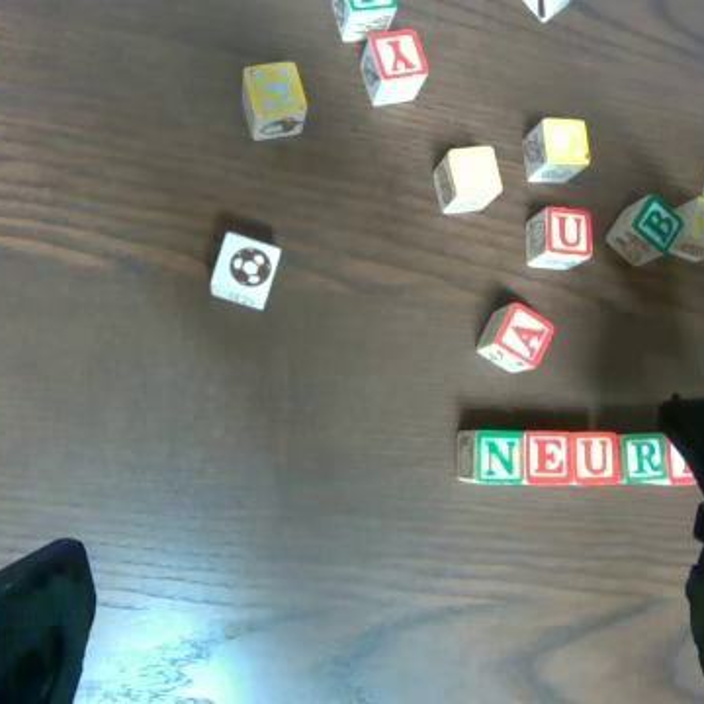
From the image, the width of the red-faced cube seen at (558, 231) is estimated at 3.9 centimetres.
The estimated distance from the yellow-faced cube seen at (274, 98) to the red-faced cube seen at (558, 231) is 18.4 centimetres.
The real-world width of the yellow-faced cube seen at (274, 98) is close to 3.5 centimetres.
